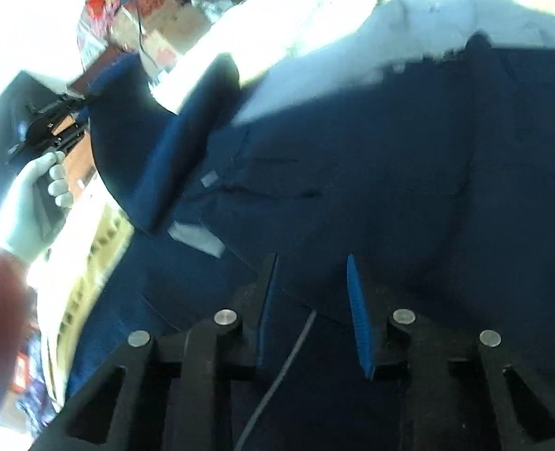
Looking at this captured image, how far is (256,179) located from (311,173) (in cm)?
4.7

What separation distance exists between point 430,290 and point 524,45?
195 mm

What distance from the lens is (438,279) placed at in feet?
0.336

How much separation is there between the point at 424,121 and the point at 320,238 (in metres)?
0.094

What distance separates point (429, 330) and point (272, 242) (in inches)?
4.31

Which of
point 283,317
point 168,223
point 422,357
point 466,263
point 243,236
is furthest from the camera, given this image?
point 168,223

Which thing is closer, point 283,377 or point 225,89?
point 283,377

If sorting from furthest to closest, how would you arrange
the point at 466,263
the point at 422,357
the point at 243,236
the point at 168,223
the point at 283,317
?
the point at 168,223 → the point at 243,236 → the point at 283,317 → the point at 466,263 → the point at 422,357

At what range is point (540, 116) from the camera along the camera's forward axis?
0.095m

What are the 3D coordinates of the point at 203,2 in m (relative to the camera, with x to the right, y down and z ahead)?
(-0.521, -1.369, 1.364)

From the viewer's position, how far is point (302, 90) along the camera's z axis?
24.6cm

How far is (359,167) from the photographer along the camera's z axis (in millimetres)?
158

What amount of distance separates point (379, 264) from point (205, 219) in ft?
0.460

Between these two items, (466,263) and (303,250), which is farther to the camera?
(303,250)

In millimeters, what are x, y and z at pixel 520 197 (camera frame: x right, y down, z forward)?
(104, -9, 91)

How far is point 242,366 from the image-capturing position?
0.070 m

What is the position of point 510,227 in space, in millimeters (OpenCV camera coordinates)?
(95, 3, 90)

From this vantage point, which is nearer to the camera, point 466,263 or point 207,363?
point 207,363

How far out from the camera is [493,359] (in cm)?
5.3

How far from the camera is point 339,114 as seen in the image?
0.643 ft

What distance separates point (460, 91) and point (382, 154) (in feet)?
0.225

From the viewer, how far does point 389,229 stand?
0.419 feet

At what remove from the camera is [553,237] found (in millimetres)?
75
